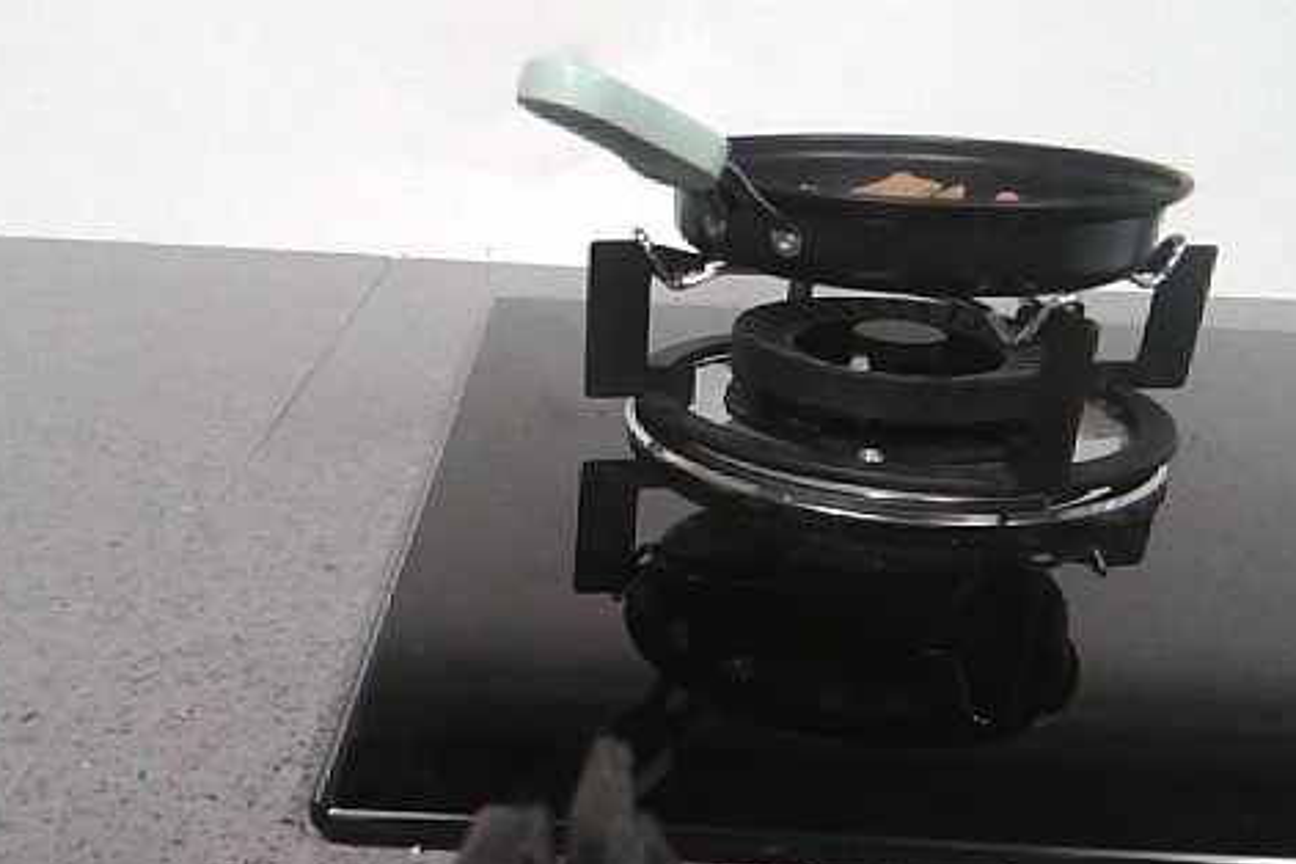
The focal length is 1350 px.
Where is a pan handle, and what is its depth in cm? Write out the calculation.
Location: (667, 144)
Endpoints: (521, 69), (721, 173)
Apparent size = √((721 - 521)² + (173 - 69)²) = 225 px
True size ≈ 6.0 cm
Distance from the camera = focal length × true size / apparent size = 1350 × 6.0 / 225 = 36.0 cm
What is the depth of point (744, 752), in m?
0.28
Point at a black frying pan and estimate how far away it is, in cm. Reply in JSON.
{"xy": [978, 213], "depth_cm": 35.5}
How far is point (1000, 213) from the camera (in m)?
0.35
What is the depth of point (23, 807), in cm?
25.6
